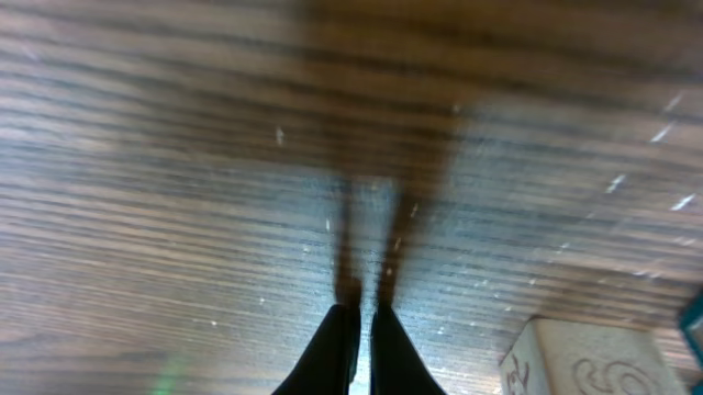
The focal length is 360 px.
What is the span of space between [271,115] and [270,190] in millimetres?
17

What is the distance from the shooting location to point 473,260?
0.258ft

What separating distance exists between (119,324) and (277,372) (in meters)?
0.06

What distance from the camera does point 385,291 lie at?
0.09 metres

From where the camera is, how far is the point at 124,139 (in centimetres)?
6.9

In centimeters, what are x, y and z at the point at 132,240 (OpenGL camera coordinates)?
(-5.6, -1.1, -9.0)

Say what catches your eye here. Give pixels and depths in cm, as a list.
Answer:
- cream cube [589,357]: 8.1 cm

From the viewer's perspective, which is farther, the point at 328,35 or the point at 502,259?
the point at 502,259

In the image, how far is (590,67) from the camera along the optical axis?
0.164 ft

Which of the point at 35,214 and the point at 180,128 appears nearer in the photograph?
the point at 180,128

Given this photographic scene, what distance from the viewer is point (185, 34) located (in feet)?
0.18

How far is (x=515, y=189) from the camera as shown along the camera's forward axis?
6.5 cm

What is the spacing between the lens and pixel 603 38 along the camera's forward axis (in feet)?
0.15

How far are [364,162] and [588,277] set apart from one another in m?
0.06

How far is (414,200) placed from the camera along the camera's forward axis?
0.07 metres

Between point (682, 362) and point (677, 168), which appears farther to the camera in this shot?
point (682, 362)

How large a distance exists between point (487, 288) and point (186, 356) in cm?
11.2

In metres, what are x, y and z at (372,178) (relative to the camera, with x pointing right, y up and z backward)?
(0.004, 0.004, -0.067)
